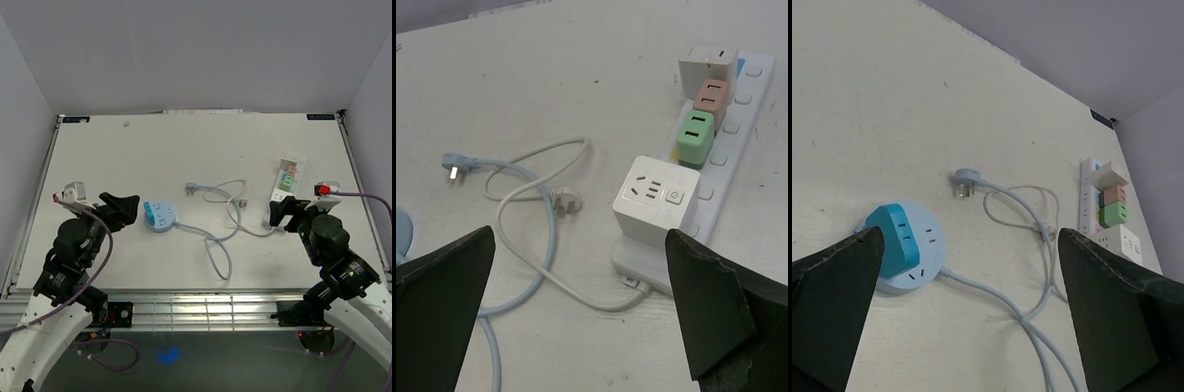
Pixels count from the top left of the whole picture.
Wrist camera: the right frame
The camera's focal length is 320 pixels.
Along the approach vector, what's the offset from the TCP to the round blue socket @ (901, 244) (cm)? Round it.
Approx. 7 cm.
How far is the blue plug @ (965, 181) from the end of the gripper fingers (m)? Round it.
0.31 m, roughly.
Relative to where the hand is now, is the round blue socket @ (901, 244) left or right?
Pretty sure it's left.
